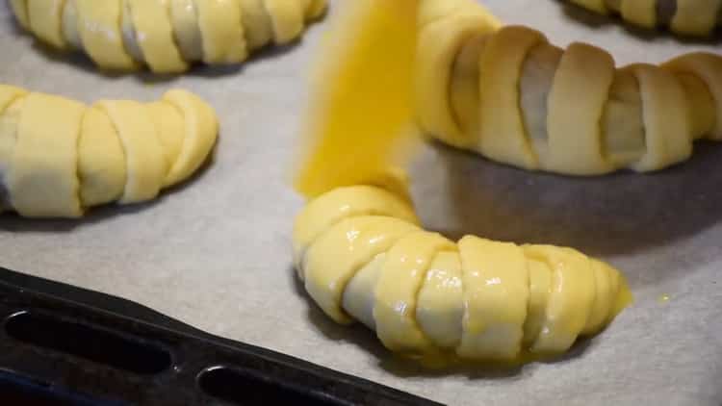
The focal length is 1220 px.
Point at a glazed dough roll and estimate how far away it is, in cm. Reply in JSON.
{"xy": [447, 283], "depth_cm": 39.1}
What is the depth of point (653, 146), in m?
0.461
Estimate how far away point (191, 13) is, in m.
0.510
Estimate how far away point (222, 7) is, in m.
0.510
